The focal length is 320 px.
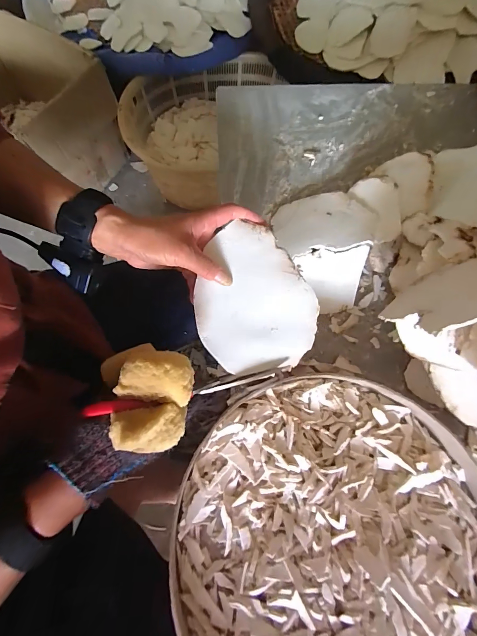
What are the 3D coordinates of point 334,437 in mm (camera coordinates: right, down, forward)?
(100, 123, 360)

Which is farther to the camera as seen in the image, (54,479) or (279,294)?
(279,294)

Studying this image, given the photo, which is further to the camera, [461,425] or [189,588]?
[461,425]

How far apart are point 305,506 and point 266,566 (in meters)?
0.06

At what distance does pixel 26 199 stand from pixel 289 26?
110.0cm

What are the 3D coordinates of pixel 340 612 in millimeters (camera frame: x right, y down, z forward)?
(85, 250, 308)

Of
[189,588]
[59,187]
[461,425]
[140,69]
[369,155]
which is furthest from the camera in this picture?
[140,69]

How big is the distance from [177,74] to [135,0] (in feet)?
0.88

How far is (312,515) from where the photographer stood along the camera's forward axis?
335 millimetres

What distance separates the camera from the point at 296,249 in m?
0.42

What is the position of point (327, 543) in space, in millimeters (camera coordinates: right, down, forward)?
(80, 206, 326)

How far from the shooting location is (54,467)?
248 millimetres

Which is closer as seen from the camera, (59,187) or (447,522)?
(59,187)

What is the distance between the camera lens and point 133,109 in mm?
924

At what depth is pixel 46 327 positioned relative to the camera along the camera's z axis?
334 millimetres

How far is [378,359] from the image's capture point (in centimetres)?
40.7

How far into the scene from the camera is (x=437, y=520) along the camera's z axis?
34.0 cm

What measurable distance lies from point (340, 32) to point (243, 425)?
1.11 metres

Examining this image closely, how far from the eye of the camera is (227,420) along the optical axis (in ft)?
1.08

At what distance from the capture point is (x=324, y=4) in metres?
0.91

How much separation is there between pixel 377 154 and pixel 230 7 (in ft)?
2.80

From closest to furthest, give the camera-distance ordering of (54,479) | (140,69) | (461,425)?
(54,479) → (461,425) → (140,69)

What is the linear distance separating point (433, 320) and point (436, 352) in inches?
2.17
